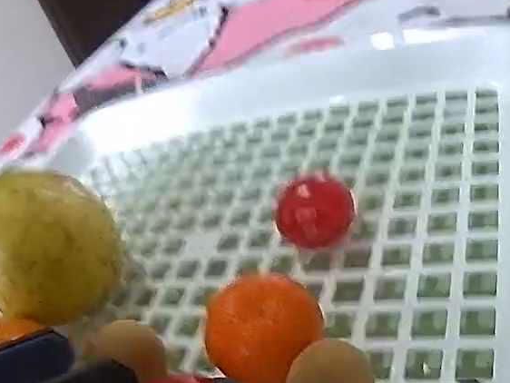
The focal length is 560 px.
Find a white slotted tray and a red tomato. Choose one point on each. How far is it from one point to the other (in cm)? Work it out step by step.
White slotted tray: pixel (462, 271), depth ≈ 19.0 cm
Red tomato: pixel (316, 206), depth ≈ 20.6 cm
Gap across the image ≈ 5.6 cm
Depth gap = 20.6 − 19.0 = 1.6 cm
Distance = √(gap across the image² + depth gap²) = √(5.6² + 1.6²) = 5.8 cm
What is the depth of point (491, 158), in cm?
22.9
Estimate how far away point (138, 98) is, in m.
0.352
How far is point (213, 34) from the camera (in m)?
0.527
